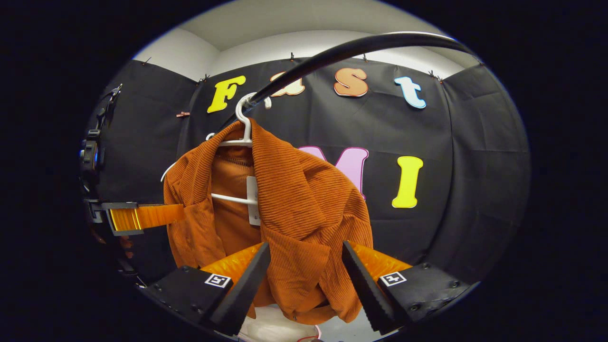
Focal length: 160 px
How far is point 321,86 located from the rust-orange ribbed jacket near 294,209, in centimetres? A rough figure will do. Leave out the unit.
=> 79
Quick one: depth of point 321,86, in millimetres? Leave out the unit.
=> 693
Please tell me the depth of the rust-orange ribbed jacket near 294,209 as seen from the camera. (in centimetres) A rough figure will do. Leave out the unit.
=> 18
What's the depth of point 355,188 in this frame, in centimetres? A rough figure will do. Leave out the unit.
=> 20
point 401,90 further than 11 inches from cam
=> yes
